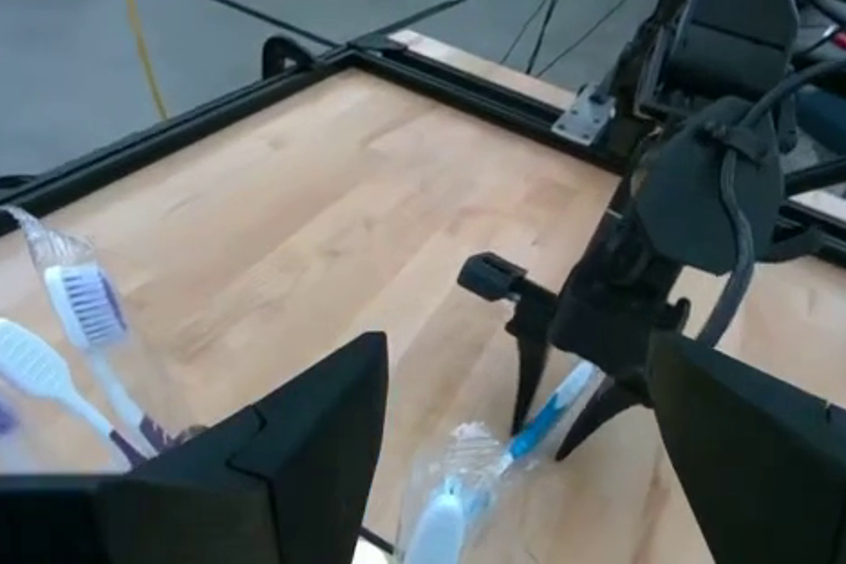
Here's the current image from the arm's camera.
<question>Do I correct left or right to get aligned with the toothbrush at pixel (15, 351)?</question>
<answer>Left</answer>
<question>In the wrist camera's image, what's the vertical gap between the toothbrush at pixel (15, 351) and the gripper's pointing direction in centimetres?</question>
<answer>Down by 3.0 cm</answer>
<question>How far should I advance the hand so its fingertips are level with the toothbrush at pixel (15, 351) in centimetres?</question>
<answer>~5.0 cm</answer>
